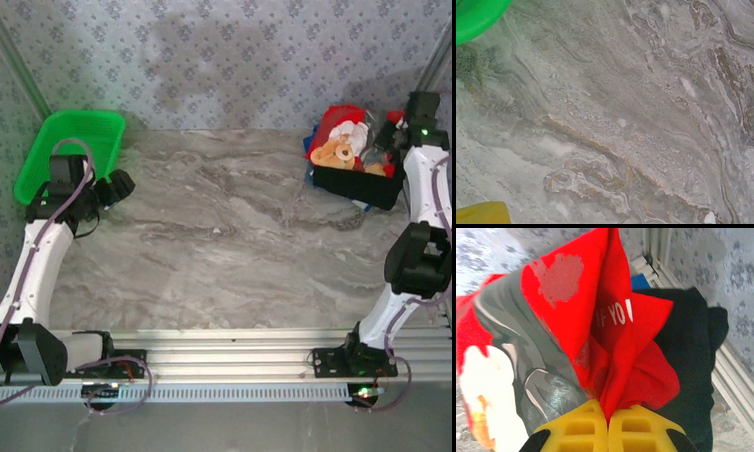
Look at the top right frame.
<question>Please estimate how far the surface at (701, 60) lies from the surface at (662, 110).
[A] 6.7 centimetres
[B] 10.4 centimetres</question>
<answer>B</answer>
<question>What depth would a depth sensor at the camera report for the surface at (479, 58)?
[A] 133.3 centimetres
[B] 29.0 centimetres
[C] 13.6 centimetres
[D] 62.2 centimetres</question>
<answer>B</answer>
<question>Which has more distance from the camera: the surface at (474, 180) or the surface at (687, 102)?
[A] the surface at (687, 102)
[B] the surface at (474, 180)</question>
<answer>A</answer>
